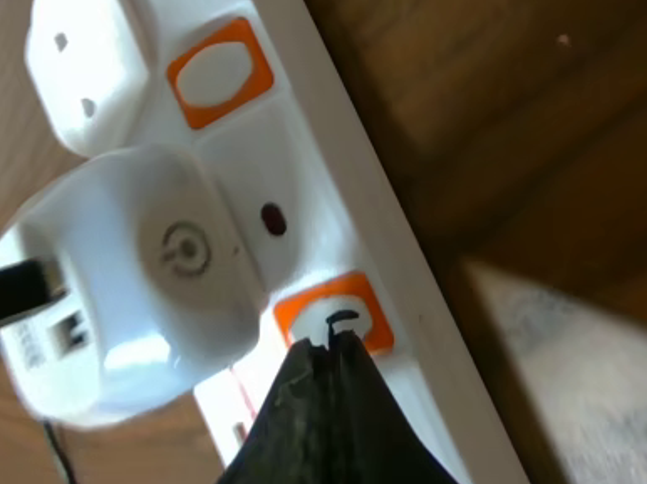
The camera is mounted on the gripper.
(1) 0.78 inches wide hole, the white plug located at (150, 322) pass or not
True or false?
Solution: false
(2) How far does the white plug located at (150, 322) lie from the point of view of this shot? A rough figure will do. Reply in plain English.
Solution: The white plug located at (150, 322) is at a depth of 3 inches.
